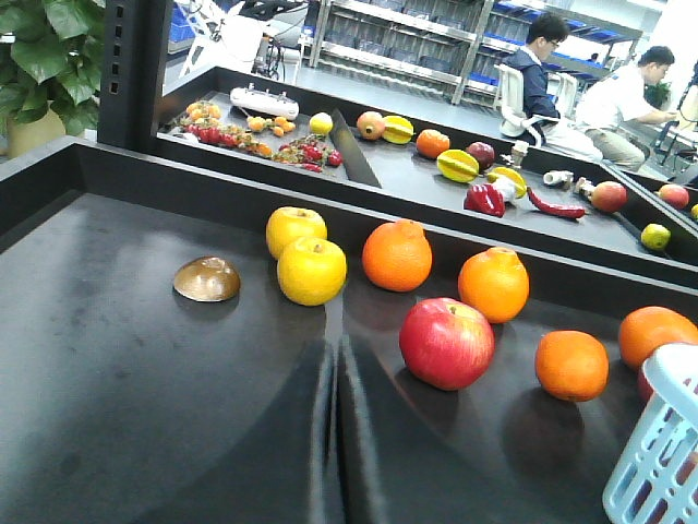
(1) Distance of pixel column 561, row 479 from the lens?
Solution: 491 mm
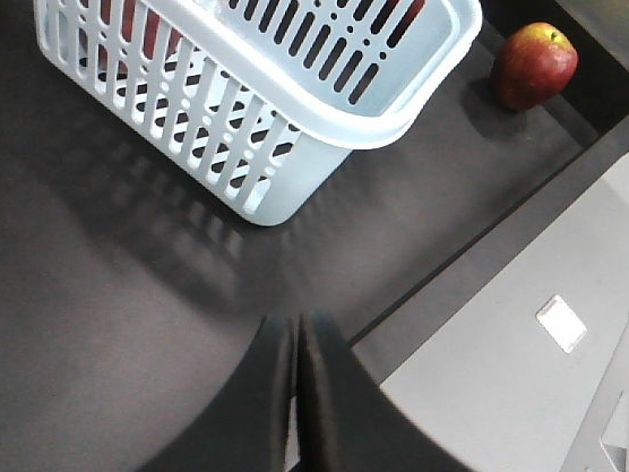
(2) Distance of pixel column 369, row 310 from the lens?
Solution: 398 mm
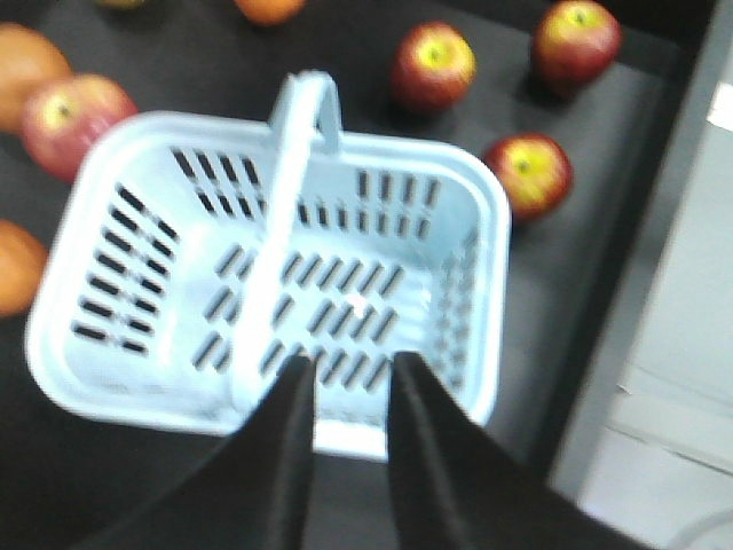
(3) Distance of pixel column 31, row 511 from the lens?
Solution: 439 mm
